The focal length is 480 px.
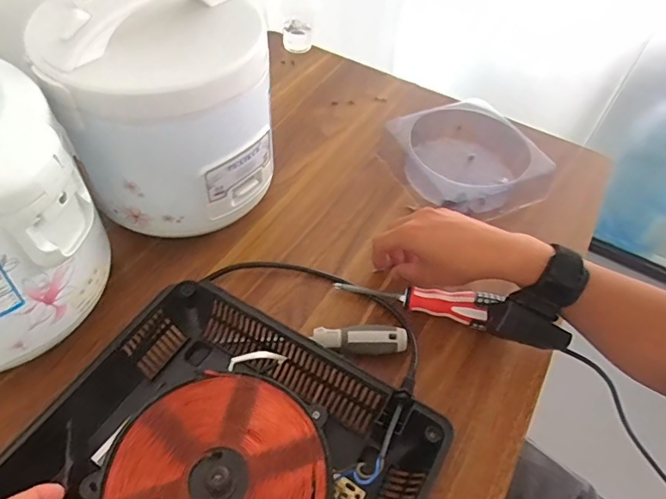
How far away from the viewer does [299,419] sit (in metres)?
0.373

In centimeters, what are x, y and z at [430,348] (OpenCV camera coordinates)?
(9.6, 9.8, 47.7)

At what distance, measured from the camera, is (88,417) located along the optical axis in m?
0.425

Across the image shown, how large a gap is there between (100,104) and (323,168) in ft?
1.002

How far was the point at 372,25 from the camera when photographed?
150.1 centimetres

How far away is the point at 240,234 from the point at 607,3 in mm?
1000

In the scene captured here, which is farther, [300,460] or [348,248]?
[348,248]

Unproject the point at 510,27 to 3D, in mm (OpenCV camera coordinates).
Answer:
(470, -588, 1279)

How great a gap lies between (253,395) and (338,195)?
0.304 metres

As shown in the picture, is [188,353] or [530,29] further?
[530,29]

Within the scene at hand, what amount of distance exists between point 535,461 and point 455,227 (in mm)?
331

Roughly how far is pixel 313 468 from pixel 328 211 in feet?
1.042

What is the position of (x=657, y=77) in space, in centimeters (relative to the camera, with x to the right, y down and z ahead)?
(82.9, -43.8, 123.3)

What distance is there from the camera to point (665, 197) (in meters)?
1.396

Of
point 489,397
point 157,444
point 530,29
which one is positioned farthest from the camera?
point 530,29

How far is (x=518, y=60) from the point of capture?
4.698ft

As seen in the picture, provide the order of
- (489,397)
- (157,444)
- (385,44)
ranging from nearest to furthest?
(157,444), (489,397), (385,44)

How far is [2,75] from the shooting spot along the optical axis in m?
0.364

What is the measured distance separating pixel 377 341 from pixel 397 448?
0.096 m

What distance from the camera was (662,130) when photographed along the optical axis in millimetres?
1312

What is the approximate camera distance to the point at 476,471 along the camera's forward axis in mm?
409

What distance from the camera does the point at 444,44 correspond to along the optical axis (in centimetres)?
147.6

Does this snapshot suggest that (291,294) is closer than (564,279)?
No
